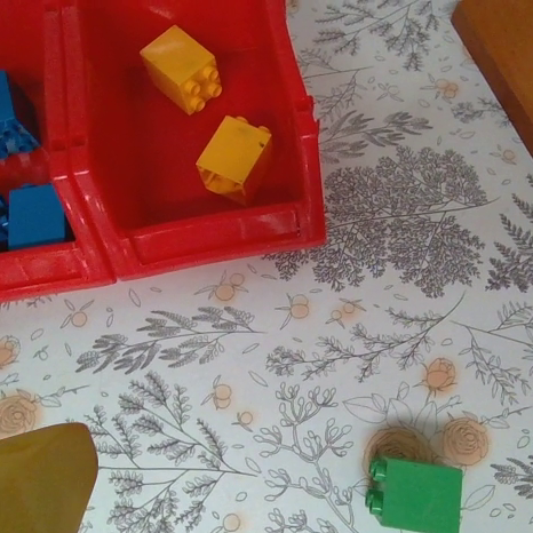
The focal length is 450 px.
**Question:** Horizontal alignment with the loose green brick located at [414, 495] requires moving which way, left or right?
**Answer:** right

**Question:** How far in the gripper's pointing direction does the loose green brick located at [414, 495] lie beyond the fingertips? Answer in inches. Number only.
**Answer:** 3.2

